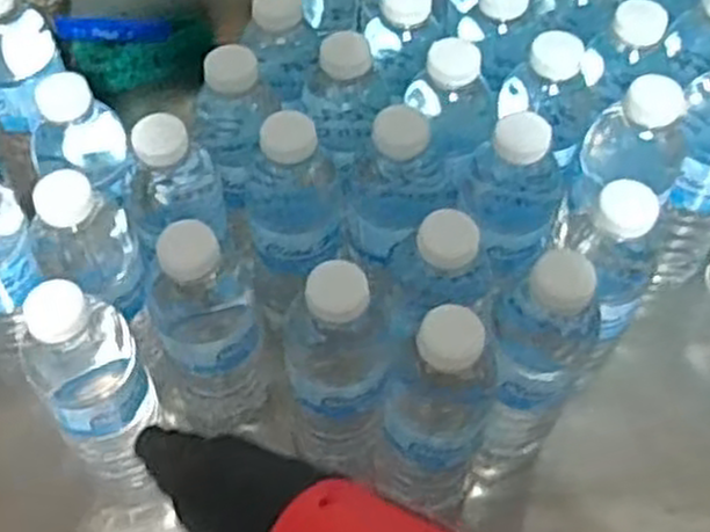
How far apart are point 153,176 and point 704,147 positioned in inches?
14.04

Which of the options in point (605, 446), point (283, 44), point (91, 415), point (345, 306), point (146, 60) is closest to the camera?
point (345, 306)

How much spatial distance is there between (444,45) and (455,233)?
0.13 m

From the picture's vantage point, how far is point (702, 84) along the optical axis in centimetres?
59.7

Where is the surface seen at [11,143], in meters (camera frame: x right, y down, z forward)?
(-0.244, -0.087, 0.636)

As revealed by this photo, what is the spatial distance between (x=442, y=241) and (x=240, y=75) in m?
0.17

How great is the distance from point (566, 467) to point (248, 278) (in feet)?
0.86

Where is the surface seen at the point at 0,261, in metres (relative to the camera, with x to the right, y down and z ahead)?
(-0.215, -0.003, 0.544)

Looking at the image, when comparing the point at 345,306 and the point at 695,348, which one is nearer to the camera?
the point at 345,306

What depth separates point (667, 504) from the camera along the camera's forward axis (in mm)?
629

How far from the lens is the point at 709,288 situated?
2.267 ft

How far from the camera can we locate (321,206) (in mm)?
558

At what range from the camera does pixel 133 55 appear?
763 millimetres

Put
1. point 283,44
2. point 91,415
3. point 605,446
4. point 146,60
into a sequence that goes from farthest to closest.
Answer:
point 146,60, point 605,446, point 283,44, point 91,415

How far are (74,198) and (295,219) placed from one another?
13.7 cm

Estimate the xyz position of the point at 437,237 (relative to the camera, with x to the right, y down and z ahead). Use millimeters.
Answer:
(43, -15, 474)

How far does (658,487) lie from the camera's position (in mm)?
634

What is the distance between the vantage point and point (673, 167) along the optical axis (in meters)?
0.55

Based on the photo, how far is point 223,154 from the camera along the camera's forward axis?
1.834 feet

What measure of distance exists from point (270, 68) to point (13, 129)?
193 millimetres

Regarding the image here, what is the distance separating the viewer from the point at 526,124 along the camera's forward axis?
51.0 cm

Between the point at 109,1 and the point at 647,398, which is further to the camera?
the point at 109,1

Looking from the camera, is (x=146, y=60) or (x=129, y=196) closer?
(x=129, y=196)
